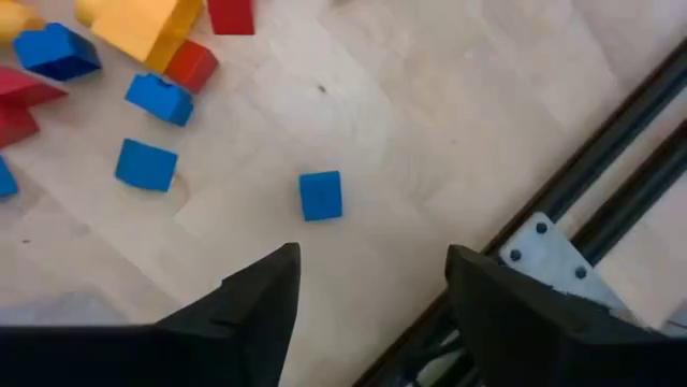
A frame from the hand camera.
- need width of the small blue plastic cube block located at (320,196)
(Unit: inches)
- Probably around 1.4 in.
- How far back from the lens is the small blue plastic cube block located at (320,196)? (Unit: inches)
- The camera is 11.0 in from the small blue plastic cube block located at (320,196).
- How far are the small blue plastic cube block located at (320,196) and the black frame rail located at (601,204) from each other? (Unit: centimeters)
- approx 25.4 cm
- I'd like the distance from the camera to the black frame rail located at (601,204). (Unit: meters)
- 0.311 m or so.
